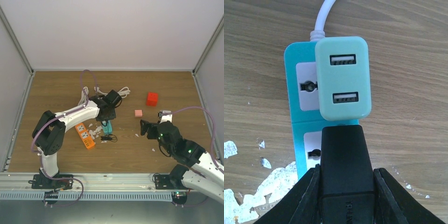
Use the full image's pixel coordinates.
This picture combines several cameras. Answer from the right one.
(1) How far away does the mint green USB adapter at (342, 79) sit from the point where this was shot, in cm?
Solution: 8.4 cm
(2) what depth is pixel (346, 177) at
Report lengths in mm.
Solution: 82 mm
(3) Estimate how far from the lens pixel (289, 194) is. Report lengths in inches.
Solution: 2.7 in
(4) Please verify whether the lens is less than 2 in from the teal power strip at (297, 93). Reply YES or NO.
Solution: NO
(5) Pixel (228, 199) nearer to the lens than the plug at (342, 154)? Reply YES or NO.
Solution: NO
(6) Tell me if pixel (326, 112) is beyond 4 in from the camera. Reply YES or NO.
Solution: NO
